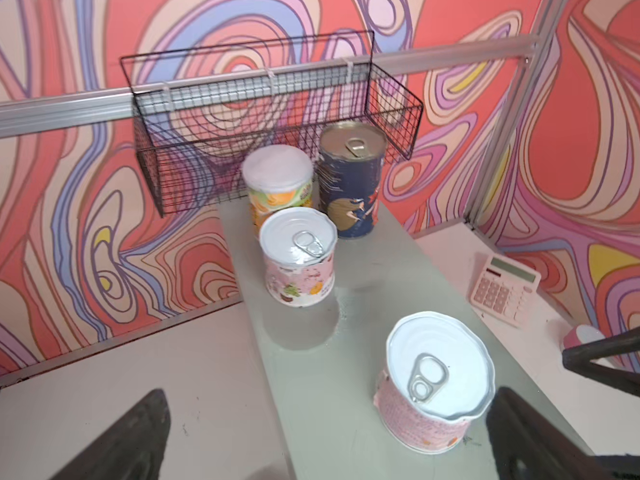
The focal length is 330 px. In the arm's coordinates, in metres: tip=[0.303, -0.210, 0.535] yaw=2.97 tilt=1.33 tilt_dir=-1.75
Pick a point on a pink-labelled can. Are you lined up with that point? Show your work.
Pink-labelled can: pixel (435, 390)
Spot straight below the gripper: below the picture
Offset right in the picture ≈ 0.078 m
Offset up in the picture ≈ 0.058 m
Picture right, in the arm's axes = (cos(yaw), sin(yaw)) = (cos(2.97), sin(2.97)) = (-0.985, 0.171)
Picture up, in the arm's axes = (-sin(yaw), cos(yaw)) = (-0.171, -0.985)
Move = offset right × picture right + offset up × picture up = 0.078 × (-0.985, 0.171) + 0.058 × (-0.171, -0.985) = (-0.087, -0.044) m
New position = tip + move = (0.303, -0.210) + (-0.087, -0.044) = (0.216, -0.254) m
Length of the move = √((-0.087)² + (-0.044)²) = 0.097 m
Lined up (within 0.02 m)? 0.097 ≥ 0.02, so no
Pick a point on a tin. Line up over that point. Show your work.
Tin: pixel (299, 231)
Spot straight below the gripper: below the picture
Offset right in the picture ≈ -0.019 m
Offset up in the picture ≈ 0.202 m
Picture right, in the arm's axes = (cos(yaw), sin(yaw)) = (cos(2.97), sin(2.97)) = (-0.985, 0.171)
Picture up, in the arm's axes = (-sin(yaw), cos(yaw)) = (-0.171, -0.985)
Move = offset right × picture right + offset up × picture up = -0.019 × (-0.985, 0.171) + 0.202 × (-0.171, -0.985) = (-0.016, -0.202) m
New position = tip + move = (0.303, -0.210) + (-0.016, -0.202) = (0.287, -0.412) m
Length of the move = √((-0.016)² + (-0.202)²) = 0.203 m
Already lined up (within 0.02 m)? 0.203 ≥ 0.02, so no
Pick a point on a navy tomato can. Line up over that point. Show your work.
Navy tomato can: pixel (354, 142)
Spot straight below the gripper: below the picture
Offset right in the picture ≈ 0.037 m
Offset up in the picture ≈ 0.278 m
Picture right, in the arm's axes = (cos(yaw), sin(yaw)) = (cos(2.97), sin(2.97)) = (-0.985, 0.171)
Picture up, in the arm's axes = (-sin(yaw), cos(yaw)) = (-0.171, -0.985)
Move = offset right × picture right + offset up × picture up = 0.037 × (-0.985, 0.171) + 0.278 × (-0.171, -0.985) = (-0.084, -0.268) m
New position = tip + move = (0.303, -0.210) + (-0.084, -0.268) = (0.219, -0.478) m
Length of the move = √((-0.084)² + (-0.268)²) = 0.281 m
Already lined up (within 0.02 m)? 0.281 ≥ 0.02, so no
